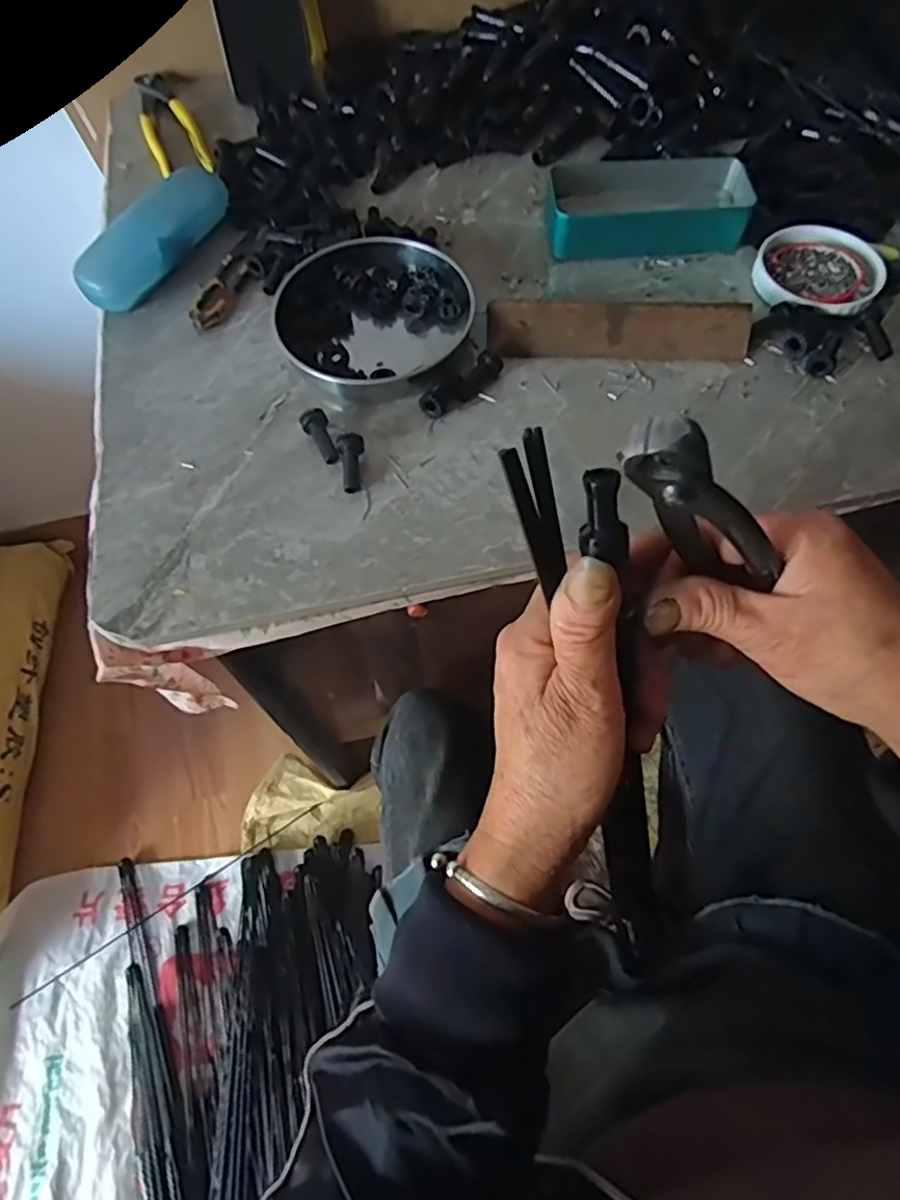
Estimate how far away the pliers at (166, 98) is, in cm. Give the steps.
Edges: (140, 76), (170, 176)
Physical size across the view ≈ 9.6 cm
Size in pixels = sqrt((170 - 140)^2 + (176 - 76)^2) = 104 px
Focal length ≈ 650 px
Distance from the camera = focal length * physical size / size in pixels = 650 * 9.6 / 104 = 60.0 cm
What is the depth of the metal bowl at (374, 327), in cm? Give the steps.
Edges: (273, 317), (474, 317)
Physical size across the view ≈ 14.5 cm
Size in pixels = 474 - 273 = 201 px
Distance from the camera = focal length * physical size / size in pixels = 650 * 14.5 / 201 = 46.9 cm
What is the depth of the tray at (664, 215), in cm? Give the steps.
Edges: (546, 213), (755, 205)
Physical size across the view ≈ 16.4 cm
Size in pixels = sqrt((755 - 546)^2 + (213 - 205)^2) = 209 px
Distance from the camera = focal length * physical size / size in pixels = 650 * 16.4 / 209 = 51.0 cm
